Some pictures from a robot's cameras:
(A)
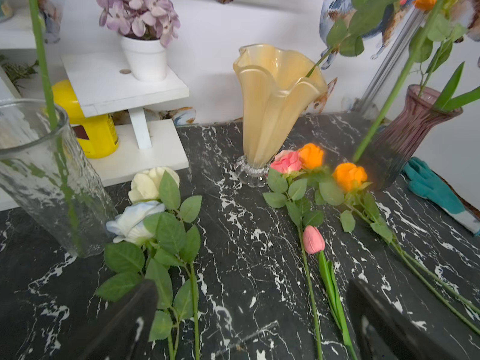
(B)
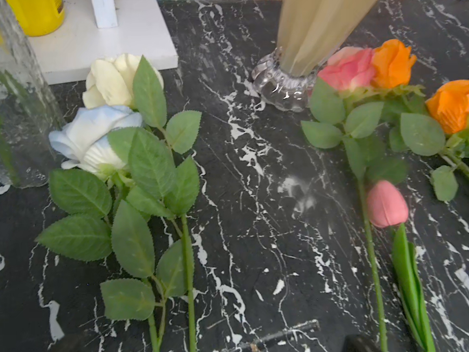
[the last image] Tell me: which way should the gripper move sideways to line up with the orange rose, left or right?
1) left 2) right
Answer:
2
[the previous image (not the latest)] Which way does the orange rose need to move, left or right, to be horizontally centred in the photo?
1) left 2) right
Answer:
1
